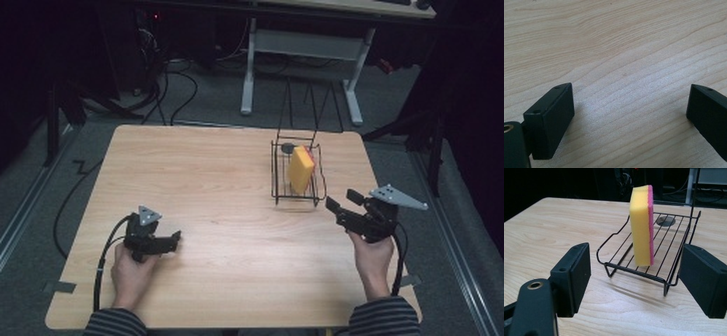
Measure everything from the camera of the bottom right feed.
How wide do my fingers need to spread to hold the sponge at x=642, y=225 in cm?
Answer: 3.0
Tell me the actual length of the sponge at x=642, y=225. I need it in cm.
Answer: 12.5
